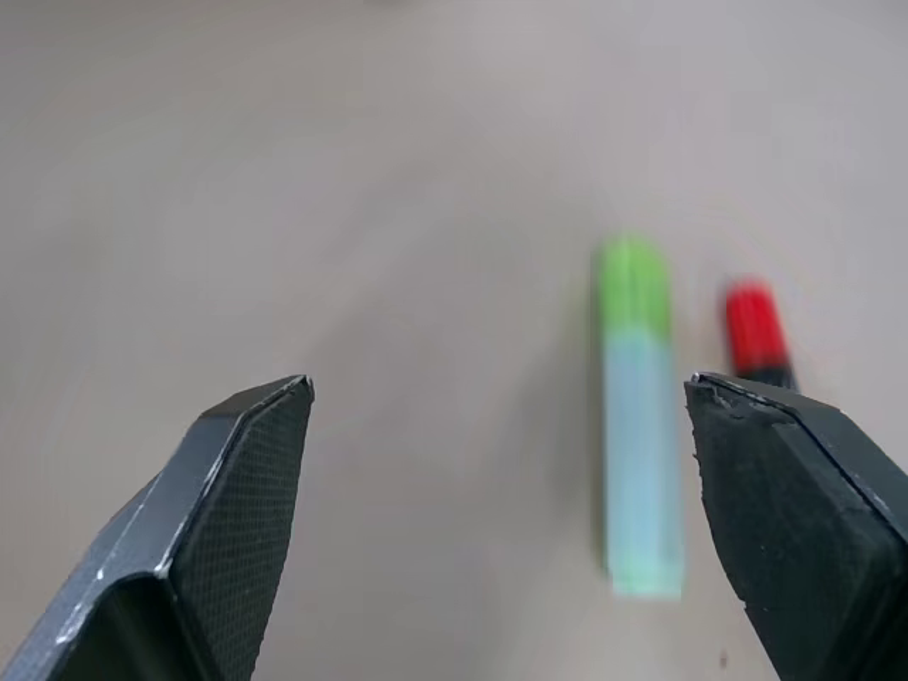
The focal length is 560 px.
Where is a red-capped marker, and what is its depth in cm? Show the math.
Location: (755, 328)
Opposite edges: (728, 346), (783, 332)
Size in the image = sqrt((783 - 728)^2 + (346 - 332)^2) = 57 px
True size: about 1.9 cm
Depth = focal length * true size / size in the image = 560 * 1.9 / 57 = 18.7 cm
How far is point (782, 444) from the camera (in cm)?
6.9
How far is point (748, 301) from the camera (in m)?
0.204
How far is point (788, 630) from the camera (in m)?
0.068
